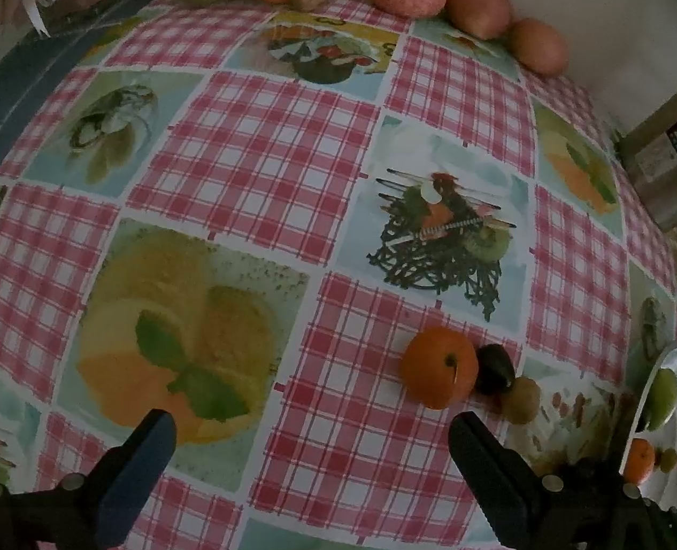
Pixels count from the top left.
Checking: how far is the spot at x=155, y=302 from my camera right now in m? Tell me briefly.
About 0.146 m from the camera.
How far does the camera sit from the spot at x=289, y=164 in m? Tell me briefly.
0.180 m.
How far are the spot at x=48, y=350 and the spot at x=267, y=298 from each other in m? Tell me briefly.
Best guess: 0.133 m.
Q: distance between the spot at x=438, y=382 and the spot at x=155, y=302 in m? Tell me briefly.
Straight line: 0.139 m.
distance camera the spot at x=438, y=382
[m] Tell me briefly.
Roughly 0.129 m.
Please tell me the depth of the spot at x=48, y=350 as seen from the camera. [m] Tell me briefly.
0.127 m.
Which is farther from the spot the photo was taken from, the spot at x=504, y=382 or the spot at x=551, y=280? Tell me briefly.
The spot at x=551, y=280, I'd say.
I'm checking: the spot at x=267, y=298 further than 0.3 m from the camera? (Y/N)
N.
